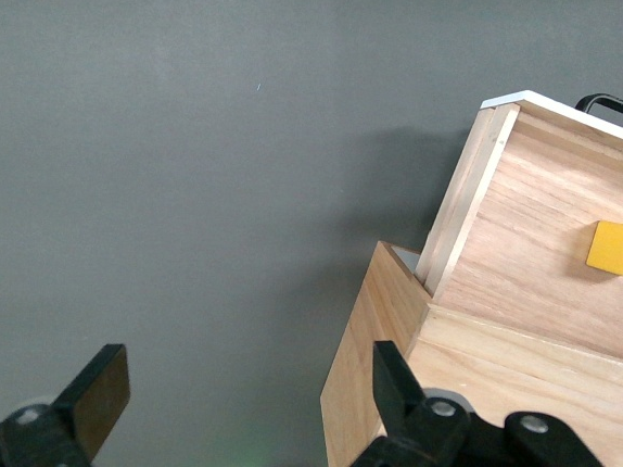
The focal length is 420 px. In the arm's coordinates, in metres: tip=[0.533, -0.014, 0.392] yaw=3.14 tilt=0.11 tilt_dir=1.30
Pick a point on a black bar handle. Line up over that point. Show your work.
Black bar handle: pixel (605, 100)
Going straight down, the gripper lands at: (280, 199)
Offset right in the picture ~ 0.320 m
Offset up in the picture ~ 0.114 m
Picture right, in the arm's axes = (cos(yaw), sin(yaw)) = (cos(3.14), sin(3.14)) = (-1.000, 0.002)
Picture up, in the arm's axes = (-sin(yaw), cos(yaw)) = (-0.002, -1.000)
Move = offset right * picture right + offset up * picture up = 0.320 * (-1.000, 0.002) + 0.114 * (-0.002, -1.000) = (-0.320, -0.113) m
New position = tip + move = (0.533, -0.014) + (-0.320, -0.113) = (0.213, -0.127) m
Distance to move = sqrt((-0.320)**2 + (-0.113)**2) = 0.339 m
Lined up before moving (within 0.02 m)? 0.339 >= 0.02, so no
